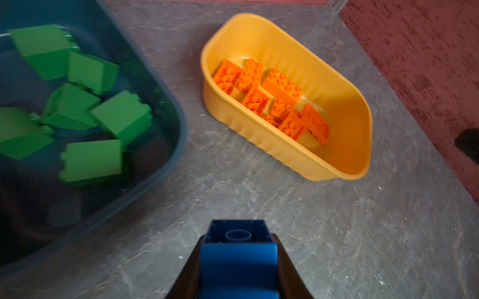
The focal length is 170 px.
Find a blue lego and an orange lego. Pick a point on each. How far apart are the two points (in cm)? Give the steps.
Blue lego: at (238, 249), depth ~ 7.0 cm
Orange lego: at (311, 118), depth ~ 27.2 cm
Gap in the image plane ~ 14.6 cm
Depth gap = 27.2 - 7.0 = 20.2 cm
Straight-line distance = sqrt(gap in the image plane**2 + depth gap**2) = sqrt(14.6**2 + 20.2**2) = 24.9 cm
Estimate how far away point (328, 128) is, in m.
0.288
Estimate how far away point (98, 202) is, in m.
0.161
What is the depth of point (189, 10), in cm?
29.9
